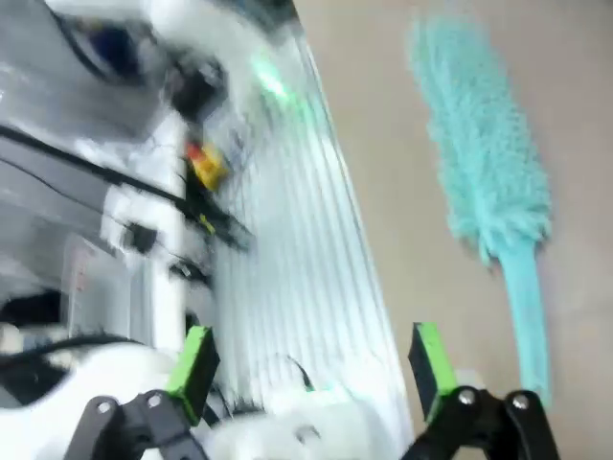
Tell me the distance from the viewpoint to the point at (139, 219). ~102.6 cm
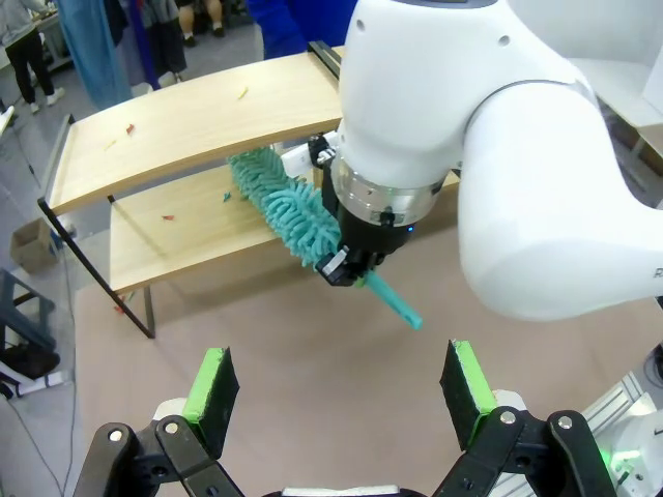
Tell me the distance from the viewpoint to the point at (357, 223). ~31.1 cm
